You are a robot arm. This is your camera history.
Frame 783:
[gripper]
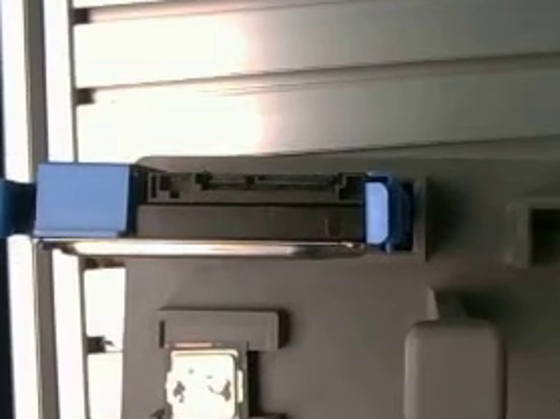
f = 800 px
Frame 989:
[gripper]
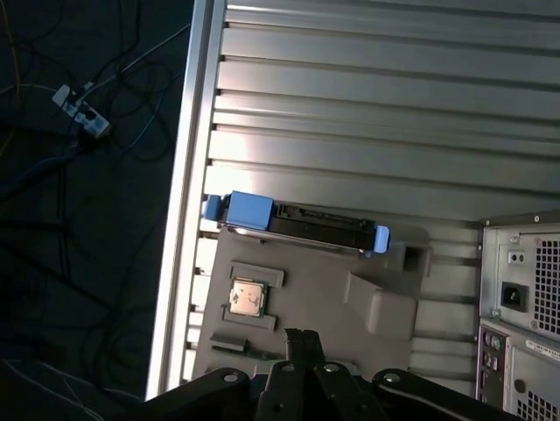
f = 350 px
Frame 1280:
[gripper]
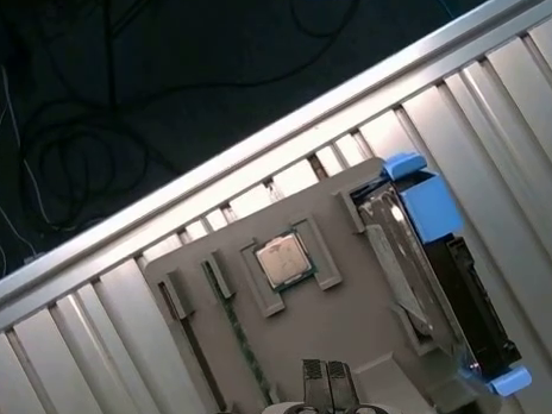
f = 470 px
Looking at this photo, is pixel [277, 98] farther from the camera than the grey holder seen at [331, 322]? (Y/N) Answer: Y.
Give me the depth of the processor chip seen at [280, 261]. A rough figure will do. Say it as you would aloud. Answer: Three hundred fifty-two millimetres.
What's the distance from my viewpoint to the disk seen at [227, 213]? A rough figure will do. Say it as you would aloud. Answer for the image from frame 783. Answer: Two hundred twenty-six millimetres.
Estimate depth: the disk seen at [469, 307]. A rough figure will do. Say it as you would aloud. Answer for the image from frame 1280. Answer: Two hundred eleven millimetres.
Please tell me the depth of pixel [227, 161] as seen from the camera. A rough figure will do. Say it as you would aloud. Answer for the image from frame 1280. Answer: Three hundred seventy-nine millimetres.
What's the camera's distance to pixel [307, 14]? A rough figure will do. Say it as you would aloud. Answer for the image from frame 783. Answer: Three hundred eighty millimetres.
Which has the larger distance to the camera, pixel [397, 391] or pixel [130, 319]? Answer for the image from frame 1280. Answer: Pixel [130, 319].
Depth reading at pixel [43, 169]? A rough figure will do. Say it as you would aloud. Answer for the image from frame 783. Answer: Two hundred thirty-one millimetres.
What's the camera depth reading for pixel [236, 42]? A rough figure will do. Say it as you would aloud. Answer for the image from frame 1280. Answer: One thousand two hundred seventy-one millimetres.
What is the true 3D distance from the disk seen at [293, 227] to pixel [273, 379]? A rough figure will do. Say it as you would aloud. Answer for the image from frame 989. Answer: One hundred twenty-two millimetres.
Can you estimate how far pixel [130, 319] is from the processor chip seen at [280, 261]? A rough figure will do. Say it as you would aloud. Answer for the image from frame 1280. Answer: One hundred thirty millimetres.
